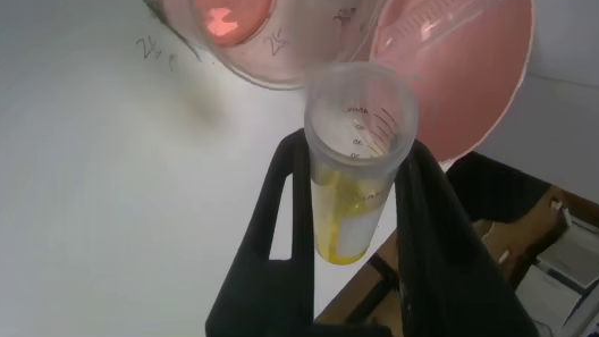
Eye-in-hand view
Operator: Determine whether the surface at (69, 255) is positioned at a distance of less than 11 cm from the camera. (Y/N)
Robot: N.
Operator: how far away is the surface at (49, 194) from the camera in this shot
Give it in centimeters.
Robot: 22.5
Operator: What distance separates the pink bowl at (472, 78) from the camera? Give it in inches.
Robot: 11.4
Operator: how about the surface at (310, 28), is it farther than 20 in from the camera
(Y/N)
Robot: N.
